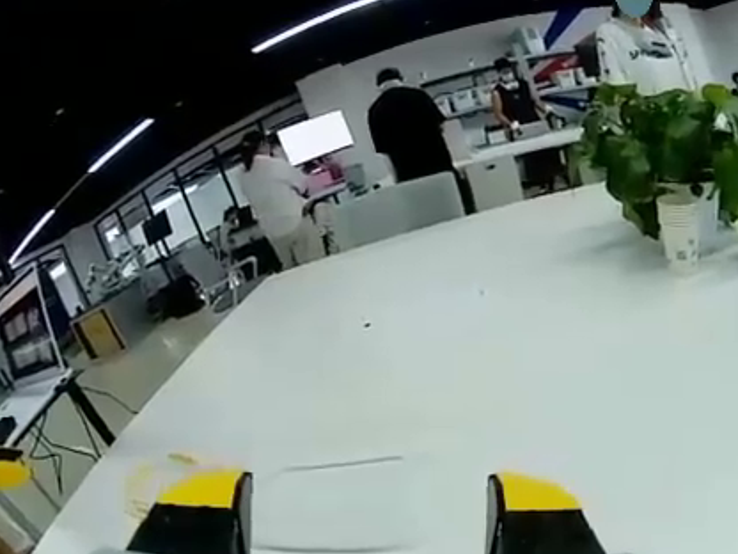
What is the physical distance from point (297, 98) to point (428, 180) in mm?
3953

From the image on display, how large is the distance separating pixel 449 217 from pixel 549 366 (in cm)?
84.7

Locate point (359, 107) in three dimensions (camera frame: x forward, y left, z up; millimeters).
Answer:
(4201, 115, 2058)

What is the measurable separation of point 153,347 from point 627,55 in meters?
4.38

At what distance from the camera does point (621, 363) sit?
34.2cm

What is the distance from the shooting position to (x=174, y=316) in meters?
4.27

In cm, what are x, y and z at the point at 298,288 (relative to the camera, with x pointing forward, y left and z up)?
(105.3, 20.0, -3.3)

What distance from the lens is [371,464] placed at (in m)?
0.35

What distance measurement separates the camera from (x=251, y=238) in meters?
4.21

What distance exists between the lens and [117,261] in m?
4.51

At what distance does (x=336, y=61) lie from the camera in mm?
4081

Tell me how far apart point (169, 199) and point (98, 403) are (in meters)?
3.17

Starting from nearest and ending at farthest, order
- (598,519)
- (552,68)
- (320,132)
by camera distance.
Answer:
1. (598,519)
2. (320,132)
3. (552,68)

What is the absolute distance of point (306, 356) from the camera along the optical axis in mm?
640

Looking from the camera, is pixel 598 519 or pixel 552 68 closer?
pixel 598 519

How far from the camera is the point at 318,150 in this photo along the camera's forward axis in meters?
2.71

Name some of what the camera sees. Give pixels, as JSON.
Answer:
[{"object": "potted plant", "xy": [680, 169]}]

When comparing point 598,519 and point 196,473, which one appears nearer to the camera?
point 598,519
